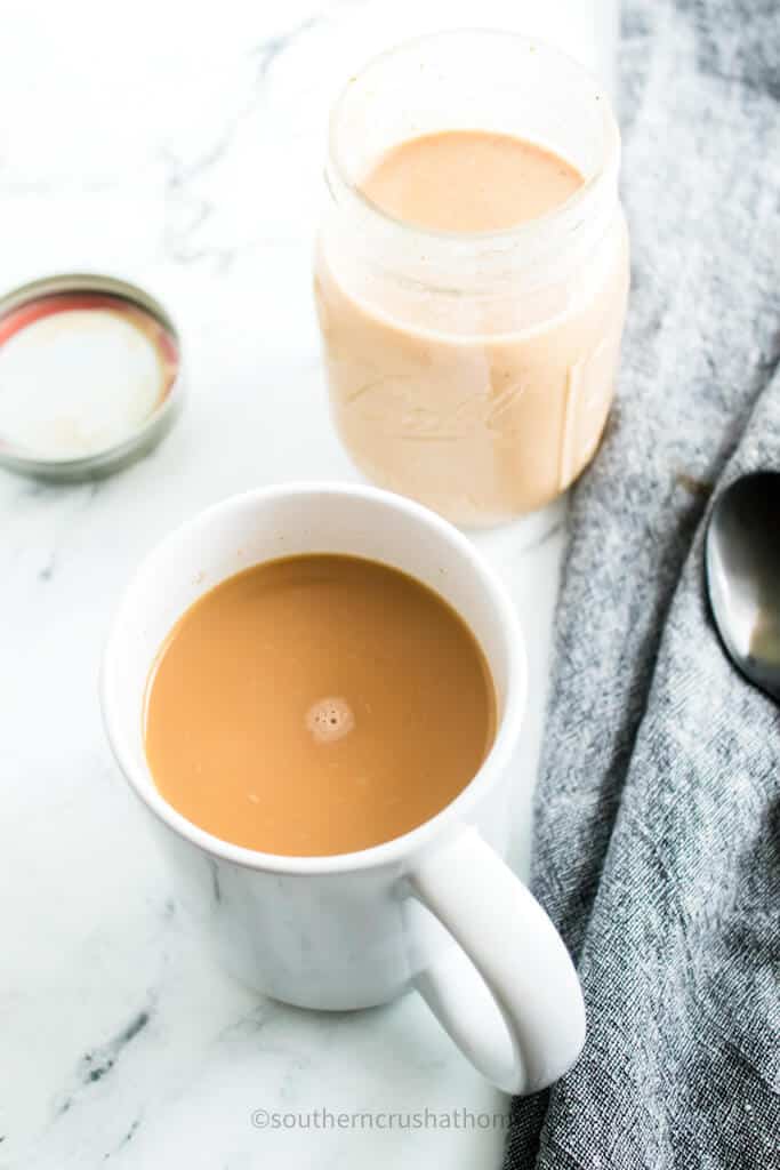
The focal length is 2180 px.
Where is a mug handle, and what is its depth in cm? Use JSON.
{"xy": [499, 969], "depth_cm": 42.7}
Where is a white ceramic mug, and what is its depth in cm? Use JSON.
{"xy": [395, 881], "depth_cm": 44.3}
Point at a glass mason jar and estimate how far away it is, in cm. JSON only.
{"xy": [474, 305], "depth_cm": 52.5}
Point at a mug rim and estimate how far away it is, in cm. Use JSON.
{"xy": [358, 856], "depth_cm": 43.5}
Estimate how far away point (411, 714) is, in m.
0.494
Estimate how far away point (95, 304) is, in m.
0.626
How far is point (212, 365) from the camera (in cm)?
62.8
